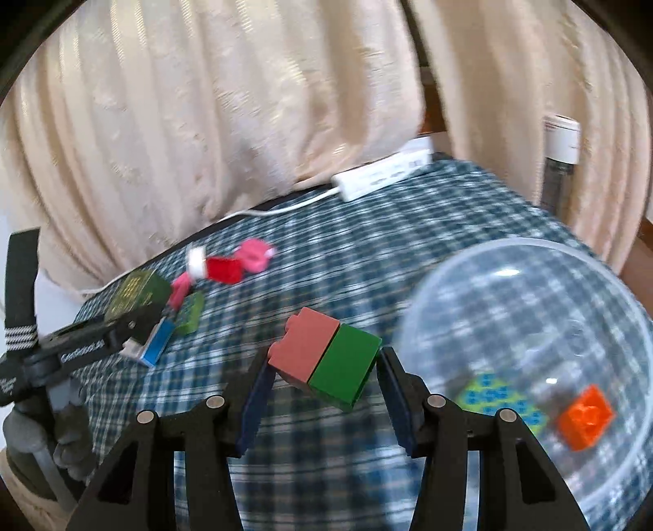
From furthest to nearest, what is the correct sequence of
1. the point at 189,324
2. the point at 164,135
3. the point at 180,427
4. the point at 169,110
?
1. the point at 164,135
2. the point at 169,110
3. the point at 189,324
4. the point at 180,427

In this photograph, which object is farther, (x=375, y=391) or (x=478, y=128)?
(x=478, y=128)

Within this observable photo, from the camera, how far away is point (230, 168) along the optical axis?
400 mm

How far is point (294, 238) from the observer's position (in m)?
0.360

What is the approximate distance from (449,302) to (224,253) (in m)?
0.356

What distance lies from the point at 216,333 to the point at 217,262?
10.6 cm

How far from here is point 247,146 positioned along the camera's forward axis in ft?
1.165

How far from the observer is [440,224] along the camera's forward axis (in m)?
0.283

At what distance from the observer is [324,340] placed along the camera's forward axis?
0.339ft

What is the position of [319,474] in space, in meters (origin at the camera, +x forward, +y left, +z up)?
(0.133, 0.006, -0.123)

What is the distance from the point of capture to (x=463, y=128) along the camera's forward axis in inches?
15.58

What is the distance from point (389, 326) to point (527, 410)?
0.130m

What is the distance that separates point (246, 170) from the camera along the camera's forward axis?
1.335 feet

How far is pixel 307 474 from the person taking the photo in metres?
0.135

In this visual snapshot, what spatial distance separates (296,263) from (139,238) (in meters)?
0.483

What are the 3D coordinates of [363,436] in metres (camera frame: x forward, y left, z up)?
(0.146, -0.024, -0.099)

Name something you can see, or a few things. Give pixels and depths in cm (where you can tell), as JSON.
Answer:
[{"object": "green brick", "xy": [189, 312], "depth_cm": 28.4}, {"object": "blue-white box", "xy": [157, 341], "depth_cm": 25.0}, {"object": "orange brick", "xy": [588, 413]}, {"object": "bottle", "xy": [561, 163]}, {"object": "clear plastic bowl", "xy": [530, 294]}, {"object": "green box", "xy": [136, 294], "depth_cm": 17.3}]

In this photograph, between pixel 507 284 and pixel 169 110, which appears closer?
pixel 507 284
